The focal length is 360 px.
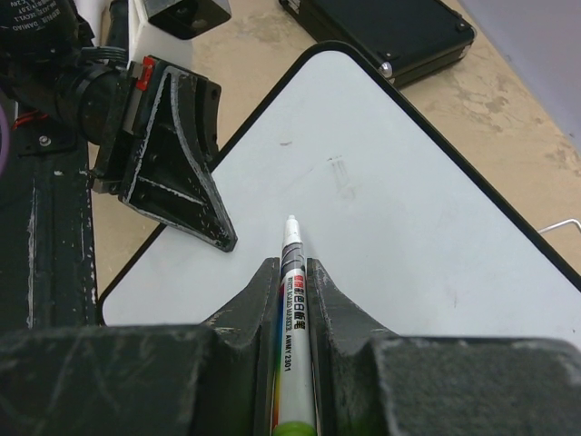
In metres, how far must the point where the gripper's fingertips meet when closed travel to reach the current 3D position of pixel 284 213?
0.083

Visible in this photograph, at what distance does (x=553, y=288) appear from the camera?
172 mm

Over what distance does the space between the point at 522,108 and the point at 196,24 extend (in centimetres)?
56.7

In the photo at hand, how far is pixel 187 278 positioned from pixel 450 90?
21.02 inches

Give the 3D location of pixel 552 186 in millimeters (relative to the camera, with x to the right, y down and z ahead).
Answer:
(371, -54, 513)

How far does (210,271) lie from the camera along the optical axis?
0.838 feet

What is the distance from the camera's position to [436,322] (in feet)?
0.626

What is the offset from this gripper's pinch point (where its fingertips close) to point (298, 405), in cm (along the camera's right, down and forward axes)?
(0.2, 2.5, -6.5)

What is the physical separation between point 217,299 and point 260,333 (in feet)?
0.607

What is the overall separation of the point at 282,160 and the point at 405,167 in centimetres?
7.6

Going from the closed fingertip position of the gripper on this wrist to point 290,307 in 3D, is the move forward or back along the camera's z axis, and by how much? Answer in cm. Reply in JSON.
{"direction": "back", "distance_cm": 3.5}

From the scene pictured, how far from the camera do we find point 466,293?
0.185 meters

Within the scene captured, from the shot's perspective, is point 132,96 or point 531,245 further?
point 132,96

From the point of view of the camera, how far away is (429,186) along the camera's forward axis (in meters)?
0.190

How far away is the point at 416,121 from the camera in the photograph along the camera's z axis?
0.193 meters

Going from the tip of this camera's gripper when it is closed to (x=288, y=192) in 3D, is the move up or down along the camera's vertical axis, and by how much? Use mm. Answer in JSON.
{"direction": "up", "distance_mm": 38}

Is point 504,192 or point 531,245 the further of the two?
point 504,192

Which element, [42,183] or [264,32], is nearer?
[42,183]

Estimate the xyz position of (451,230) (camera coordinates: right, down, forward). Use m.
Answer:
(0.081, 0.004, 0.187)

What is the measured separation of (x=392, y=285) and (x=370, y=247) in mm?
24

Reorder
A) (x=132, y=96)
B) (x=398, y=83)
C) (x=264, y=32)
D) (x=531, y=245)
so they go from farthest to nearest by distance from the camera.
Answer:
1. (x=264, y=32)
2. (x=398, y=83)
3. (x=132, y=96)
4. (x=531, y=245)

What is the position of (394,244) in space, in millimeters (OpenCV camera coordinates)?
(54, 12, 199)

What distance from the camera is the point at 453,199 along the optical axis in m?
0.186

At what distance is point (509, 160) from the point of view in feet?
1.738

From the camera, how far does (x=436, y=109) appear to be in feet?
1.850

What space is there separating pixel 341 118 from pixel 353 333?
0.524 feet

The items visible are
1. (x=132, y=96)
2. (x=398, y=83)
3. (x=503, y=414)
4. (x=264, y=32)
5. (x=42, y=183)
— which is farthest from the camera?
(x=264, y=32)
